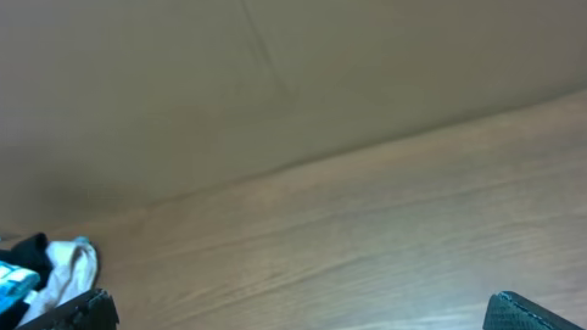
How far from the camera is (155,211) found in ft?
3.126

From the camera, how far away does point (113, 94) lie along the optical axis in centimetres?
70.5

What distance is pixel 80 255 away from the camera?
0.861 m

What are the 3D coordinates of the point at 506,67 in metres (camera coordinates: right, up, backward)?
(0.400, 0.183, -0.733)

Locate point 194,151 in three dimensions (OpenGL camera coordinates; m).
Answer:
(-0.208, 0.028, -0.835)

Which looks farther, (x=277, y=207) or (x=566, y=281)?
(x=277, y=207)

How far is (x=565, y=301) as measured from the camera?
0.541 m

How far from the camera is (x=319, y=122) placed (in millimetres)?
802

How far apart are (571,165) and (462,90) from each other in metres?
0.231

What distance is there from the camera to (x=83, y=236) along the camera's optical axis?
917mm

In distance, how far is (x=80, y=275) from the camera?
0.843 meters

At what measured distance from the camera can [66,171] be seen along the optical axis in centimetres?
85.1

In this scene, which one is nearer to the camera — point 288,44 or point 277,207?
point 288,44

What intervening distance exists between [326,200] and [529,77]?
18.15 inches

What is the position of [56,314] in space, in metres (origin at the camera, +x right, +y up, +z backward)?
(-0.046, -0.029, -0.077)

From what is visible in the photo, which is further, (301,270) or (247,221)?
(247,221)

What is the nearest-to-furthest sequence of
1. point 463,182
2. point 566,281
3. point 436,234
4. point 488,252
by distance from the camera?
point 566,281 → point 488,252 → point 436,234 → point 463,182

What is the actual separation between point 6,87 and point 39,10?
179 millimetres

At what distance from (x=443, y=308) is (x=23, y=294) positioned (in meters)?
0.764

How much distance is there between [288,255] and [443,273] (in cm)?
27.8

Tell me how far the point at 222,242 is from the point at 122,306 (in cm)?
23.5

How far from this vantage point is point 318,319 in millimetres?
645

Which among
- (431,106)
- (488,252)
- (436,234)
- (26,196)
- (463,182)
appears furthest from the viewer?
(26,196)
